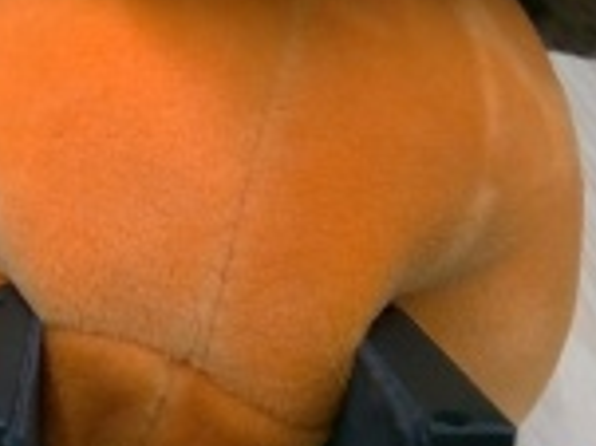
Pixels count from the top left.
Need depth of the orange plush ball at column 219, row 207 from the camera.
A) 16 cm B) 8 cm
B
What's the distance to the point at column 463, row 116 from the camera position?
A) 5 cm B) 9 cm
B
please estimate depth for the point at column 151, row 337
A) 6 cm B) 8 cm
B
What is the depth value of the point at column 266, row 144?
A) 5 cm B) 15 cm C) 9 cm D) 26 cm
C
